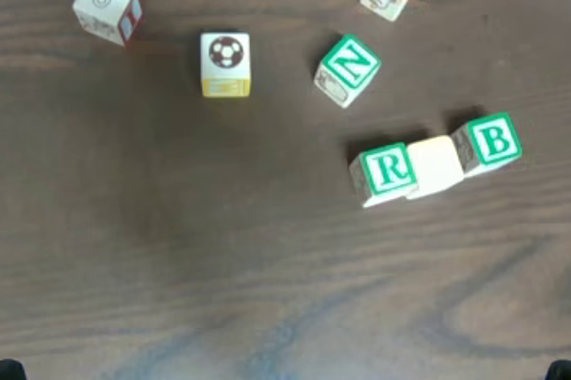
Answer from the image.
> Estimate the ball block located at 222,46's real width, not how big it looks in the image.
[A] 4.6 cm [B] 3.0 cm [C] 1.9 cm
[B] 3.0 cm
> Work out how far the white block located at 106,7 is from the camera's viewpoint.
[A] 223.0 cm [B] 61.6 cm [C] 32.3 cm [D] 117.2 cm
[C] 32.3 cm
